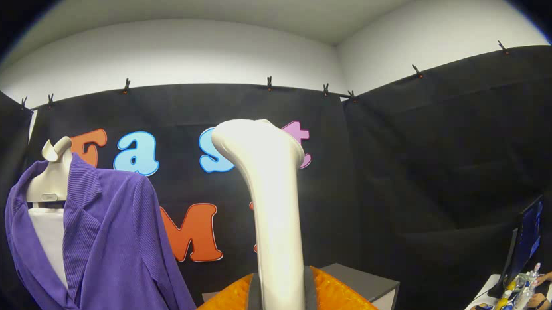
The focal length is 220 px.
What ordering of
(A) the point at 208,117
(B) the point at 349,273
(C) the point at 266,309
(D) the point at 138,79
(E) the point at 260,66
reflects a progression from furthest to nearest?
(E) the point at 260,66
(D) the point at 138,79
(A) the point at 208,117
(B) the point at 349,273
(C) the point at 266,309

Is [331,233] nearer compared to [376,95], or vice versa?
[331,233]

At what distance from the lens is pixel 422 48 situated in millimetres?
1421

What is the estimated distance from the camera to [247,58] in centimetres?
199.8

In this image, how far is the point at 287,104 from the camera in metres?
1.328

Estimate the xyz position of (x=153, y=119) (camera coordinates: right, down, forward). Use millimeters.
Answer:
(-624, -227, 978)

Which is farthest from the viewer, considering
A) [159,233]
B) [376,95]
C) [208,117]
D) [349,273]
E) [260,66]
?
[260,66]

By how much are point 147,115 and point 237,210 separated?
28.92 inches

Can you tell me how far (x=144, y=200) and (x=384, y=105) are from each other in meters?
1.358

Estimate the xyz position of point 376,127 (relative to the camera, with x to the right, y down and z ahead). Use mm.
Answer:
(632, -215, 1268)

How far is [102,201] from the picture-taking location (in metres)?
0.276

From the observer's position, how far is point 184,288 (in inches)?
12.42

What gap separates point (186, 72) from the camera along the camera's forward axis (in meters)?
1.689

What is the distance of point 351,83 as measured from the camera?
2.287m

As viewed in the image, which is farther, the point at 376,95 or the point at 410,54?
the point at 410,54

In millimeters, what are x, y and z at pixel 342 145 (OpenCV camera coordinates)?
(430, -83, 1374)

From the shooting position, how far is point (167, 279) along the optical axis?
0.948ft

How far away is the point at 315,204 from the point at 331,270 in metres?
0.516

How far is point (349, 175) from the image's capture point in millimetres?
1313

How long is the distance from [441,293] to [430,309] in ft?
0.491

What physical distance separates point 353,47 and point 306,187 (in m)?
2.186

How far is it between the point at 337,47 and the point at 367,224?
2.525m

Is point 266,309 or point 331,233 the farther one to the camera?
point 331,233
